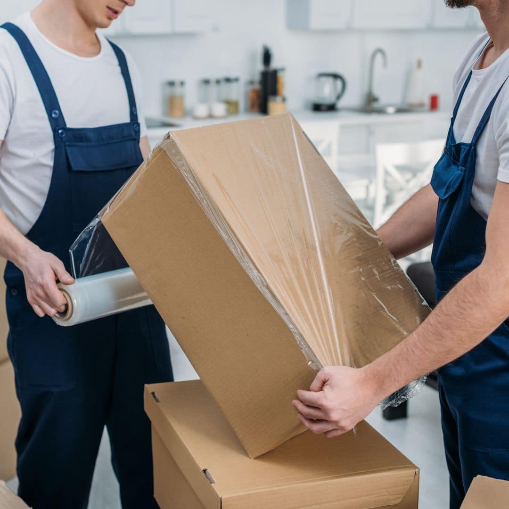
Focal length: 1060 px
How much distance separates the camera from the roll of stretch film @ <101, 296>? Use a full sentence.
The camera sees the roll of stretch film @ <101, 296> at a depth of 2.46 meters.
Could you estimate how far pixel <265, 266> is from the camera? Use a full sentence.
By my estimate, pixel <265, 266> is 2.27 meters from the camera.
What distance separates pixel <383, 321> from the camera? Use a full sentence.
Pixel <383, 321> appears at a camera distance of 2.38 meters.
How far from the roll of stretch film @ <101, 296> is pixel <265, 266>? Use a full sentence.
Pixel <265, 266> and the roll of stretch film @ <101, 296> sit about 0.43 meters from each other.
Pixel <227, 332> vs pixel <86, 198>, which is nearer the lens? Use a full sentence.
Between pixel <227, 332> and pixel <86, 198>, the one closer to the camera is pixel <227, 332>.
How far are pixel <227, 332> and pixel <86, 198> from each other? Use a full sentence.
The segment joining pixel <227, 332> and pixel <86, 198> has a length of 0.65 meters.
